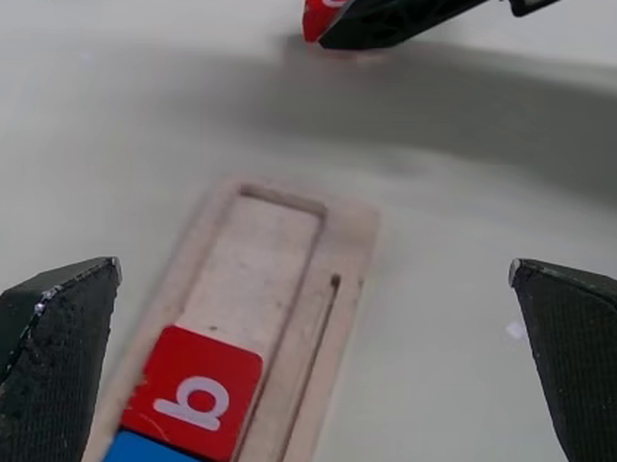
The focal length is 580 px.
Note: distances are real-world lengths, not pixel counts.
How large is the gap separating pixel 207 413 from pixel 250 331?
2.9 centimetres

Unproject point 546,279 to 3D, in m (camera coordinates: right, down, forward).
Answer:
(0.038, 0.008, 0.096)

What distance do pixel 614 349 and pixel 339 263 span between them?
11.7 centimetres

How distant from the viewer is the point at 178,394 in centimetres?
15.3

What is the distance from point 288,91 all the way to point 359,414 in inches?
5.38

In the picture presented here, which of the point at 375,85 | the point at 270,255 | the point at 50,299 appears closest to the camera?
the point at 50,299

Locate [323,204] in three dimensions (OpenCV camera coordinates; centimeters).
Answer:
(0.5, -0.9, 20.3)

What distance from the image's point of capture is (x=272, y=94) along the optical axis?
9.39 inches

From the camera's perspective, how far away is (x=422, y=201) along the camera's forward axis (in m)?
0.21

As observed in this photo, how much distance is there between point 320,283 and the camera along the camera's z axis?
18.4 cm

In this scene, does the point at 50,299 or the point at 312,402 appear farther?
the point at 312,402

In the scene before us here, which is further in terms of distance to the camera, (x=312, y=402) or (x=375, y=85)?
(x=375, y=85)

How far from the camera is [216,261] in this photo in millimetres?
187

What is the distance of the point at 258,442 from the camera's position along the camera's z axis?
0.499ft

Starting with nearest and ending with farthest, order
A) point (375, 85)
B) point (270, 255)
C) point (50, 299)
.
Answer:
point (50, 299), point (270, 255), point (375, 85)

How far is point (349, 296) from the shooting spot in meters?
0.18

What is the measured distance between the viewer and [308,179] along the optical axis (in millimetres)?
212

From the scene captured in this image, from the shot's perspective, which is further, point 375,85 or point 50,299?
point 375,85

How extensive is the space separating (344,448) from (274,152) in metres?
0.11

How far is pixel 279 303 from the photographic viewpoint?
0.18m

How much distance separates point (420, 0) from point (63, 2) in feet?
0.56

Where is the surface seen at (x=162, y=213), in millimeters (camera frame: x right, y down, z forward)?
(-51, -6, 198)

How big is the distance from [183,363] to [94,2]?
0.20m
